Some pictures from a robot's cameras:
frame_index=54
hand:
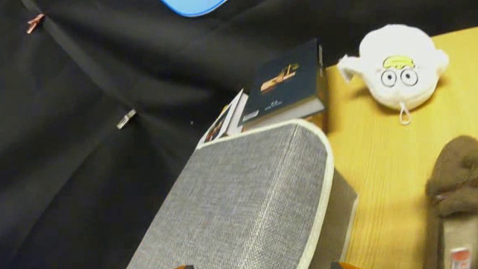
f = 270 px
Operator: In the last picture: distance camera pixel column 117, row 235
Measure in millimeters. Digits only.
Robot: 934
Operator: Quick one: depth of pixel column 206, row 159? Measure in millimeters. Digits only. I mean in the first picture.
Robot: 351
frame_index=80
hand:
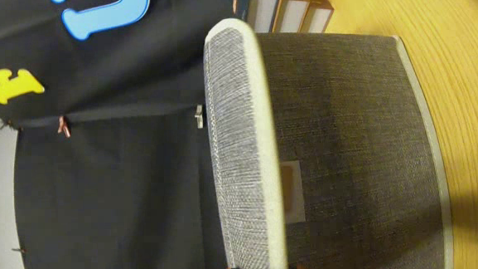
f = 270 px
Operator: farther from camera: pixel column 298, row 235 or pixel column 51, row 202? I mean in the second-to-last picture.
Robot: pixel column 51, row 202
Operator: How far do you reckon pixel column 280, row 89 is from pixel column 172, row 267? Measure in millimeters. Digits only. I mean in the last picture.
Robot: 1013
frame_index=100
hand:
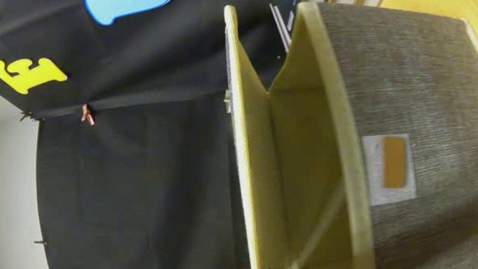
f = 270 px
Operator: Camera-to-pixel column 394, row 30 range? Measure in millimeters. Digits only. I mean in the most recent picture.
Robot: 150
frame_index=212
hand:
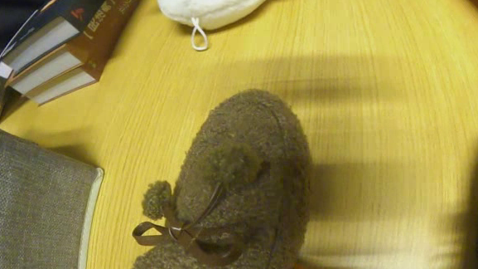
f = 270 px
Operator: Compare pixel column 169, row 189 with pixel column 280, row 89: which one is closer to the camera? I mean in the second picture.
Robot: pixel column 280, row 89
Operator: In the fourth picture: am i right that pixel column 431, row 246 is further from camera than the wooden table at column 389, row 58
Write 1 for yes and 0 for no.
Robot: 0
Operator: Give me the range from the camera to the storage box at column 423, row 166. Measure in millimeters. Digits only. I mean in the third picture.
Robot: 129
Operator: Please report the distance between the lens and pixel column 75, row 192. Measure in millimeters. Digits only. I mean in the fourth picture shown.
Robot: 222
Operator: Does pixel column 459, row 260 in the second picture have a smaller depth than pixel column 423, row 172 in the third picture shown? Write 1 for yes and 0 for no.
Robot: 0
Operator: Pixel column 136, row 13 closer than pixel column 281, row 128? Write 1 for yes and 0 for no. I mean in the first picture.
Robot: 0
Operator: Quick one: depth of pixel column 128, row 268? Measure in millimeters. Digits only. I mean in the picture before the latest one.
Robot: 918
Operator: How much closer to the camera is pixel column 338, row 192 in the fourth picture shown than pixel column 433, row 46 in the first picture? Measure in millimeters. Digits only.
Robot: 201
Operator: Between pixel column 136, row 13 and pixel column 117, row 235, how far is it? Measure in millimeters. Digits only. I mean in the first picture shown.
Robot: 961
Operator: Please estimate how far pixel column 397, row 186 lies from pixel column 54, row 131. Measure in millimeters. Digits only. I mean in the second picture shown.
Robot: 1485
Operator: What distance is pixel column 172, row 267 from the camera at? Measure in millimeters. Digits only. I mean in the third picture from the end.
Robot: 920
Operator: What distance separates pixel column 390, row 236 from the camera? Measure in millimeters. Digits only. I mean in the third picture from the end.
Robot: 154
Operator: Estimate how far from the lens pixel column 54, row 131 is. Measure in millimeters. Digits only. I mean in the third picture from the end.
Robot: 1188
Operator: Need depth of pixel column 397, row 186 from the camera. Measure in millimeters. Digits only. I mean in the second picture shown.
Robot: 166
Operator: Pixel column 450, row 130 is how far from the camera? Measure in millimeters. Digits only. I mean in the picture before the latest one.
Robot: 135
